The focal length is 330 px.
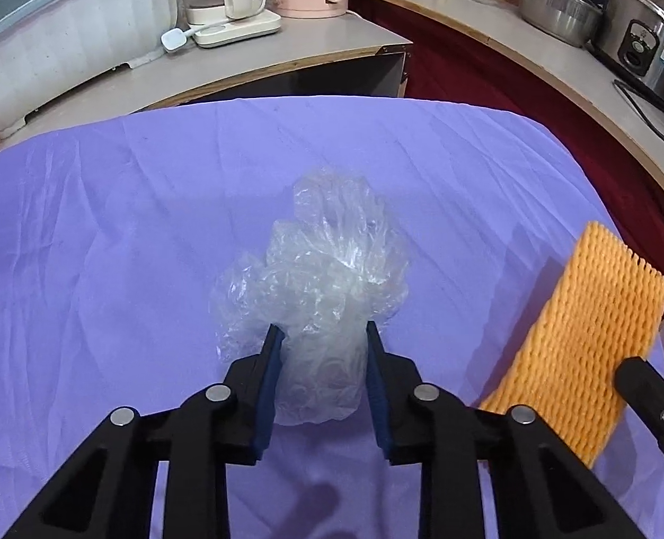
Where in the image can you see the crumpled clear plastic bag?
[320,274]

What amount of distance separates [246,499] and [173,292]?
0.107 m

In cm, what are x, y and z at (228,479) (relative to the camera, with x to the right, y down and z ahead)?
(-4.3, 9.1, 11.3)

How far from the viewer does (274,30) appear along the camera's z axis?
401 mm

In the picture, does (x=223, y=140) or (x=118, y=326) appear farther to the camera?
(x=223, y=140)

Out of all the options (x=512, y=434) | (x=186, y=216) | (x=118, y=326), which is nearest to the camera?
(x=512, y=434)

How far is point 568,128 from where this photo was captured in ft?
1.099

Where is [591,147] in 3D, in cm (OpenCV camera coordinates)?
(35.5, -15.7, 31.5)

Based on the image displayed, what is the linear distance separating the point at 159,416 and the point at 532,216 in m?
0.238

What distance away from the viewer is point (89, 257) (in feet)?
0.519

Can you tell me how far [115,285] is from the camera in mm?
152

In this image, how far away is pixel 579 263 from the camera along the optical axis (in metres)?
0.134

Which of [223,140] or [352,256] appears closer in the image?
[352,256]

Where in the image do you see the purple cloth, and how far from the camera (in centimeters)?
[82, 247], 16.1 centimeters

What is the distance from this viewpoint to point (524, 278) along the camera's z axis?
0.172 meters

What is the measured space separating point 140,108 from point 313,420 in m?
0.373

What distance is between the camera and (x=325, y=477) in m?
0.118

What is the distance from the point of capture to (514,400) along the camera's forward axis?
117 mm

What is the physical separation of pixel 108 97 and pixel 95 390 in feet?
1.289
